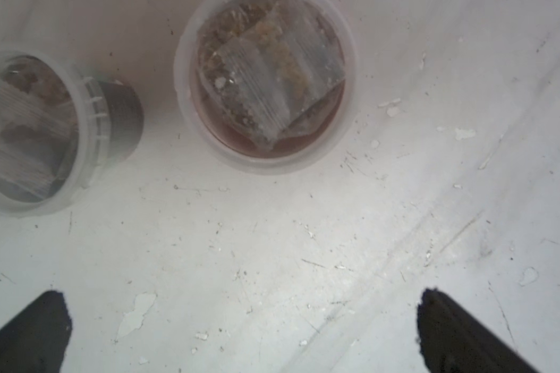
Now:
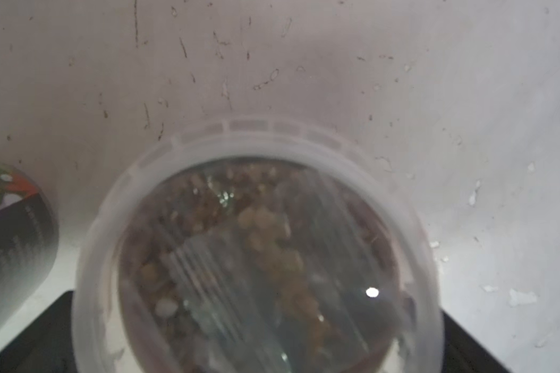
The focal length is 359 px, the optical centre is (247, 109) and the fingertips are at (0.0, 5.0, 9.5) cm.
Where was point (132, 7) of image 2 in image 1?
out of view
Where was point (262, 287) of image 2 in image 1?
[270, 63]
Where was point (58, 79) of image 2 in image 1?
[141, 12]
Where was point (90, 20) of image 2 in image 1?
out of view
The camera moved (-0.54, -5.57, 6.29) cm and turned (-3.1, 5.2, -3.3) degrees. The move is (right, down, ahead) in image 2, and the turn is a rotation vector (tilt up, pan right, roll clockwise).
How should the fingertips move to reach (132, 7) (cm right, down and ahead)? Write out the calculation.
Same point in image 1: out of view, so can't triangulate
Depth ≈ 12.7 cm
Right of the camera ≈ -4.1 cm
Down from the camera ≈ -3.4 cm
From the fingertips = (right, down, depth) - fingertips = (-4.1, -3.4, 12.7) - (0.0, 5.0, 9.5) = (-4.1, -8.4, 3.2) cm
If I closed now, would that point be between the fingertips? no
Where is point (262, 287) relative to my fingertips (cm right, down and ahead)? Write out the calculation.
Same point in image 1: (270, 63)
Lens distortion: small
Corrected for the turn = (270, 63) rotated by (3.1, -5.2, 3.3) degrees = (241, 44)
Shift in y = 44 - 287 = -243 px
Pixels from centre = 44 - 109 = -65 px
Depth = (focal length × move down - pixels from centre × move ahead) / shift = (359 × (-5.57) - (-65) × 6.29) / (-243) = (-1999.63 - (-408.85)) / (-243) = -1590.78 / (-243) = 6.5 cm
Right of the camera = (x - centre x) × depth / focal length = (262 - 247) × 6.5 / 359 = 0.3 cm
Down from the camera = (y - centre y) × depth / focal length = (287 - 109) × 6.5 / 359 = 3.2 cm
From the fingertips = (right, down, depth) - fingertips = (0.3, 3.2, 6.5) - (0.0, 5.0, 9.5) = (0.3, -1.8, -3.0) cm
If I closed now, would that point be between the fingertips? no
